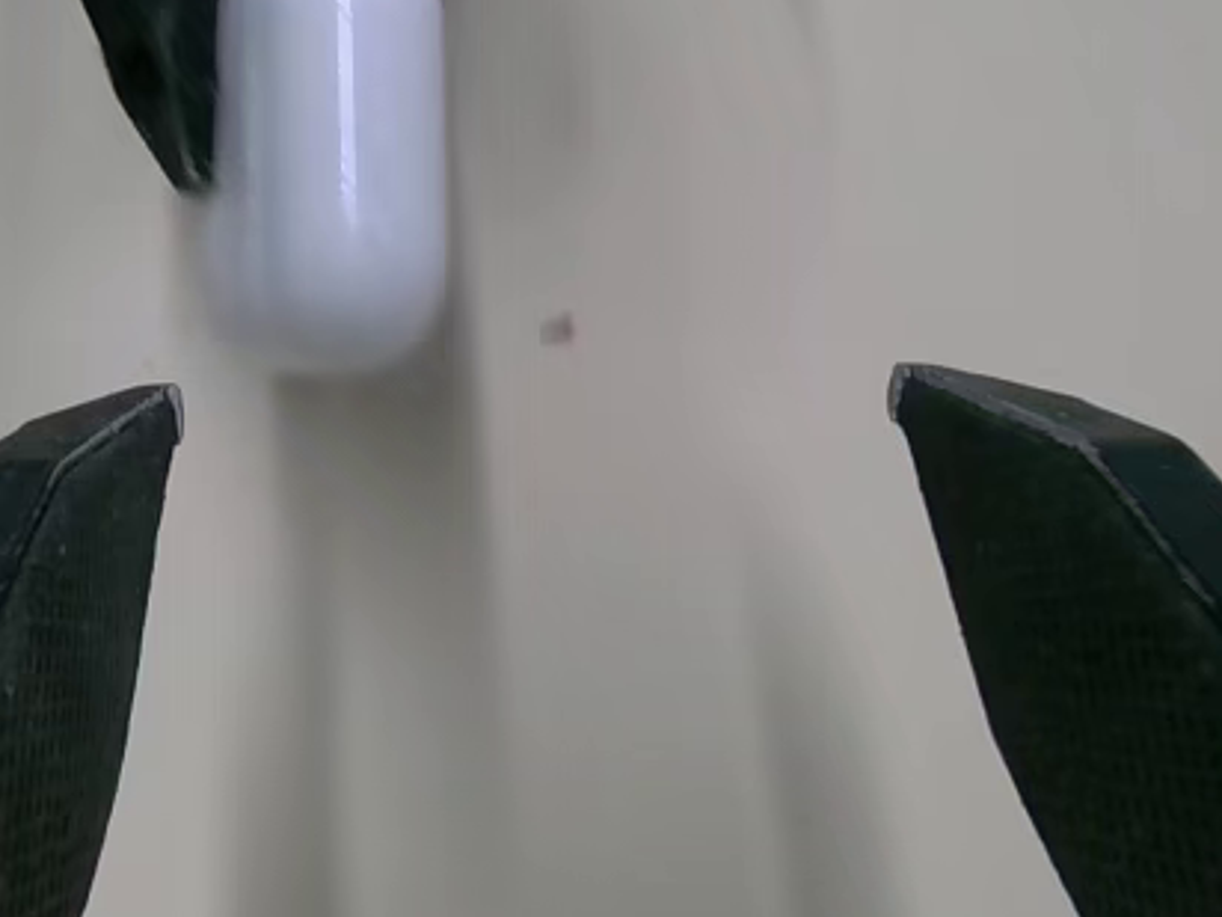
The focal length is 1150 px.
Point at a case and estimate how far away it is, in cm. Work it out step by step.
Position in the image: (339, 146)
Endpoints: (218, 139), (446, 139)
Size in pixels = 446 - 218 = 228 px
True size ≈ 2.8 cm
Depth = focal length · true size / size in pixels = 1150 · 2.8 / 228 = 14.1 cm
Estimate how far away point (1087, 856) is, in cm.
7.4
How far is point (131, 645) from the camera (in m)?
0.09
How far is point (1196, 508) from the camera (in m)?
0.07
